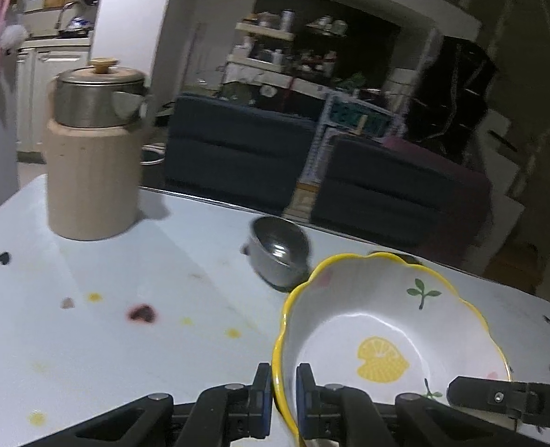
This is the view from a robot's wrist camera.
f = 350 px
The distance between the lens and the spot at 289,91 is 201 centimetres.
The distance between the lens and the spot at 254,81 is 203 centimetres.
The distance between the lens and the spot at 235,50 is 198 centimetres.
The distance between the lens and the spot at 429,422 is 7 centimetres.
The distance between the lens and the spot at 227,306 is 40 centimetres.
